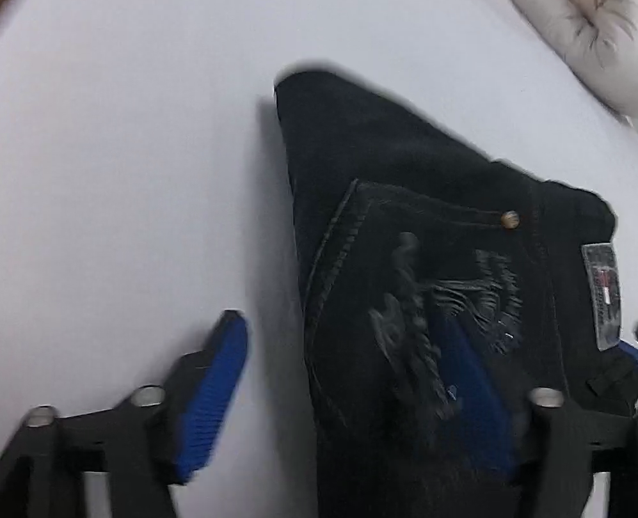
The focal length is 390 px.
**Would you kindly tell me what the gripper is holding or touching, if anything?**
The gripper's fingers are open with one over the dark denim garment, but it does not appear to be gripping anything, and whether it is touching the fabric is unclear.

**Point (363, 281) from the black pants at (420, 291), distance? [mm]**
20 millimetres

**Please tell me the depth of the black pants at (420, 291) as seen from the camera. [mm]**
131 millimetres

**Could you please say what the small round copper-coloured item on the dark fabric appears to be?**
It appears to be a metal rivet or stud at the corner of a pocket.

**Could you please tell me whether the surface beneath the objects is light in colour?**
Yes, it is.

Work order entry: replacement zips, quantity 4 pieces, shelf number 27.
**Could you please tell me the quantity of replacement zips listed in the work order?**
The listed quantity is 4 pieces.

